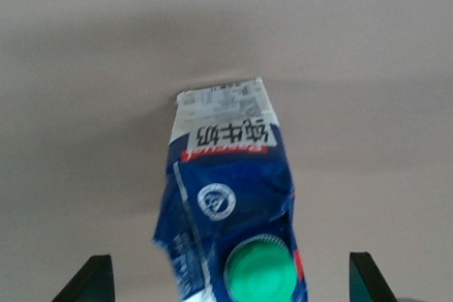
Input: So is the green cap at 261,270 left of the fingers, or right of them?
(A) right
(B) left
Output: A
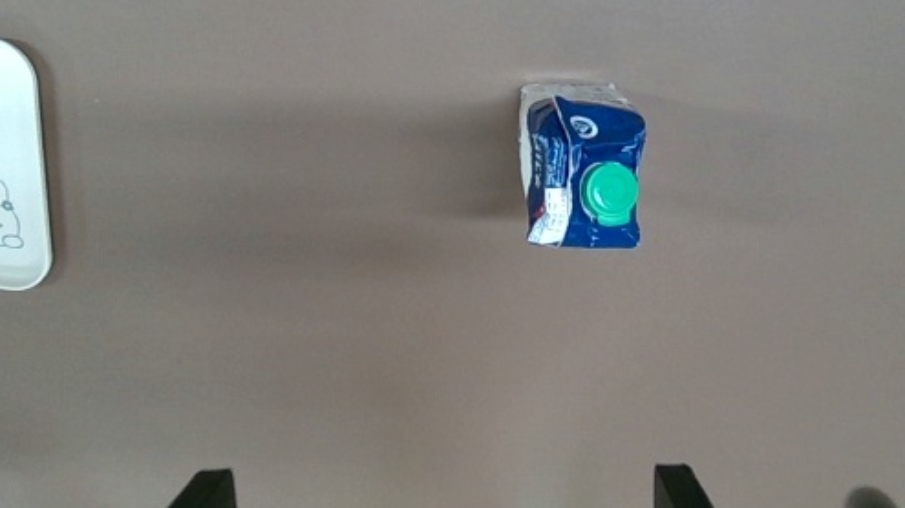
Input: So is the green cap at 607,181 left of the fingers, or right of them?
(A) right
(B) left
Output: A
